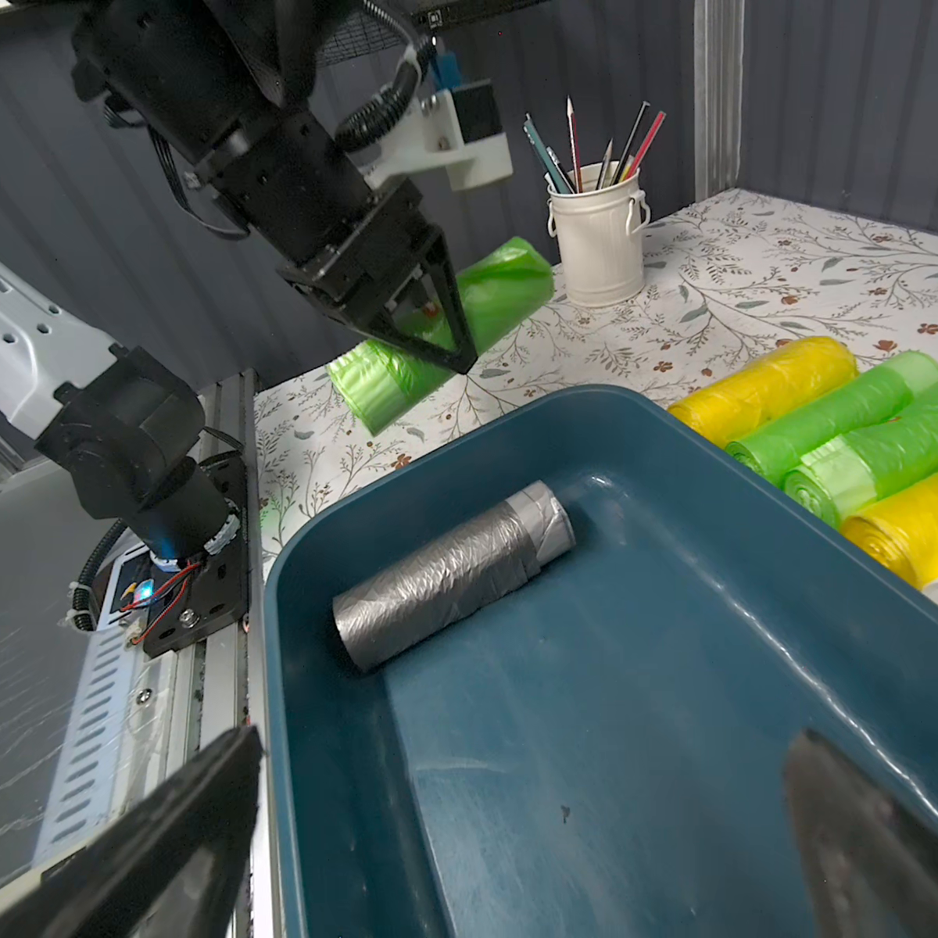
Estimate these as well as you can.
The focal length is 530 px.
Input: After rotating the picture half a turn, is the grey roll located at x=495, y=552 on the right or left of the bright green roll located at x=870, y=399?
Output: right
Input: Cutting a strip off one side of this photo to lose the bright green roll located at x=870, y=399 but keep the grey roll located at x=495, y=552, which side should I cut, left or right?
Output: right
